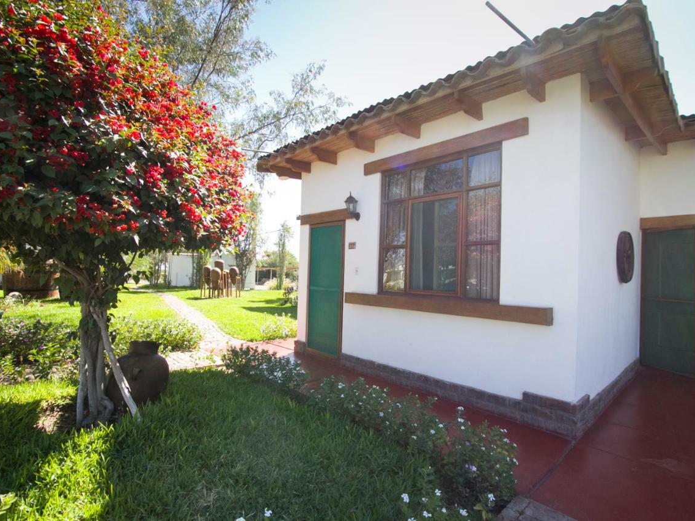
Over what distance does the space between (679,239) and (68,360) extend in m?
8.20

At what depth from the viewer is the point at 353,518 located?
1.97 metres

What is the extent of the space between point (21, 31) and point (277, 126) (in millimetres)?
7468

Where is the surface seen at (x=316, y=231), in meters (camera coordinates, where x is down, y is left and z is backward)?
(-0.48, 0.51, -6.06)

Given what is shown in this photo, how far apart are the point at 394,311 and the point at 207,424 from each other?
2546mm

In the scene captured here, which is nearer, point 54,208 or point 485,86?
point 54,208

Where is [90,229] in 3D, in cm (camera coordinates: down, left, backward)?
(-19, 164, -232)

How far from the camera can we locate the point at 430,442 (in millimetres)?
2437

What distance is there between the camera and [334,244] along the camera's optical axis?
5661mm

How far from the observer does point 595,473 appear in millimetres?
2571

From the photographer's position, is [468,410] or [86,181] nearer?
[86,181]

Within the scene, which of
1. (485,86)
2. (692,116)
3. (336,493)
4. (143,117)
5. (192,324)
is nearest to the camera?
(336,493)

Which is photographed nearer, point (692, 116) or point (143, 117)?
point (143, 117)

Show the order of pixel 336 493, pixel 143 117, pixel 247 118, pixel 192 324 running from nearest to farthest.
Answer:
pixel 336 493 → pixel 143 117 → pixel 192 324 → pixel 247 118

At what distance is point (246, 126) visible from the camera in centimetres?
926

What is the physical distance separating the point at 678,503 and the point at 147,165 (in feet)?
14.1

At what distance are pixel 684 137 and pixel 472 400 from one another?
167 inches

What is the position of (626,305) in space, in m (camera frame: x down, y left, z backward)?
(0.58, -3.59, -4.55)

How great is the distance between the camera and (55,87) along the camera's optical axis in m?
2.37

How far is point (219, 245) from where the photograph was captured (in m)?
3.41

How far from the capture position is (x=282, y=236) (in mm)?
23880

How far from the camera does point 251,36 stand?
27.6 ft

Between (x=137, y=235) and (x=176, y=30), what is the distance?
7.12 m
